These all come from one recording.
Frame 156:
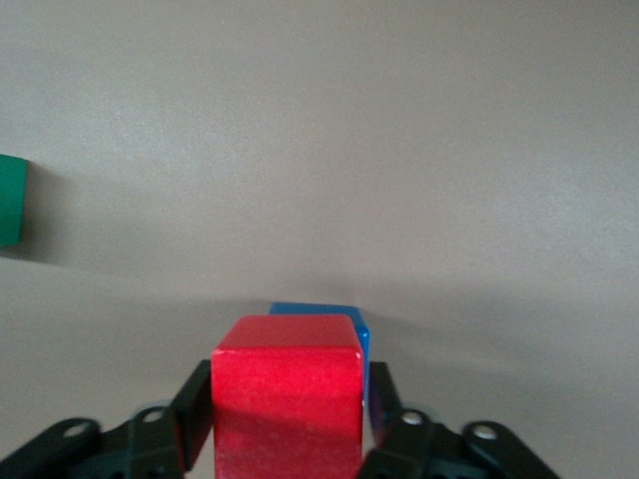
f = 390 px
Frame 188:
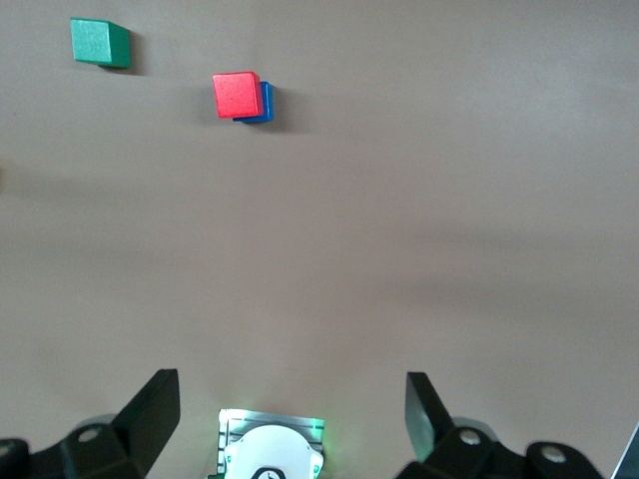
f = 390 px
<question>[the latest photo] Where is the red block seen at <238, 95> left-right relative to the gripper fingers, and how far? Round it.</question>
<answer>0.07 m left</answer>
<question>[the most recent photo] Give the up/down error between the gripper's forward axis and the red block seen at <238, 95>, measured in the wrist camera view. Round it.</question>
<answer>0.18 m up</answer>
